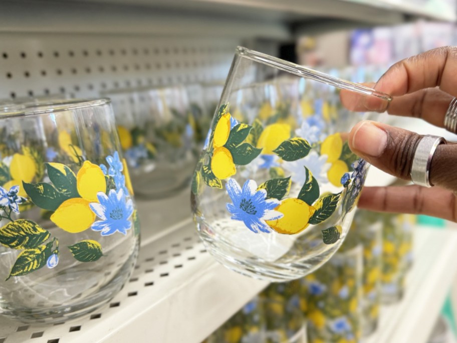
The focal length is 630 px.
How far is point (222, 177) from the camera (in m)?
0.296
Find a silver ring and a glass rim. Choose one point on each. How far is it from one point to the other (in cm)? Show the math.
Silver ring: at (424, 159), depth ~ 28.3 cm
Glass rim: at (308, 73), depth ~ 27.5 cm
Offset across the image ~ 6.5 cm
Depth offset = 28.3 - 27.5 = 0.8 cm
Distance = sqrt(offset across the image**2 + depth offset**2) = sqrt(6.5**2 + 0.8**2) = 6.5 cm
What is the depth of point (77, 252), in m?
0.280
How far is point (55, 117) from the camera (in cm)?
28.1
